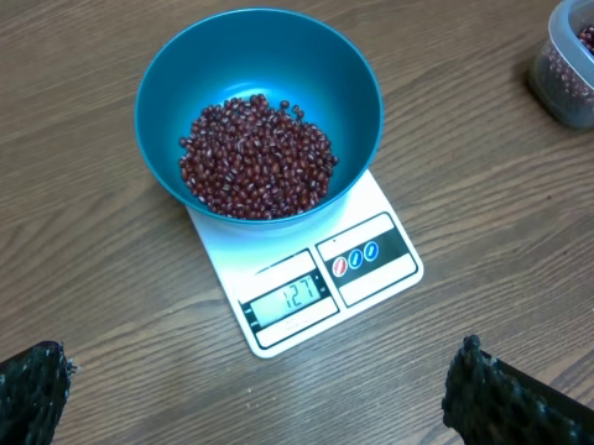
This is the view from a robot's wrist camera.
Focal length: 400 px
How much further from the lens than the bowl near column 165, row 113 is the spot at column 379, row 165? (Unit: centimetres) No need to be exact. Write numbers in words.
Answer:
Eight centimetres
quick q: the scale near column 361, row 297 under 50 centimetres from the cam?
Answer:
Yes
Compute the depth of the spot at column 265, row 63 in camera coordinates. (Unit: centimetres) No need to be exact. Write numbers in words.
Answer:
Thirty-three centimetres
